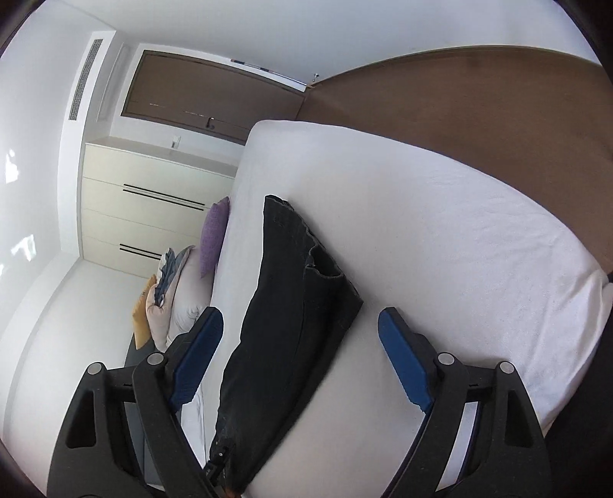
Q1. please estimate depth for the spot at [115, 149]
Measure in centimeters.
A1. 156

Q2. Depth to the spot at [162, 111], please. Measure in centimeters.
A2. 193

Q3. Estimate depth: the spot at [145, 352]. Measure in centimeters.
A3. 107

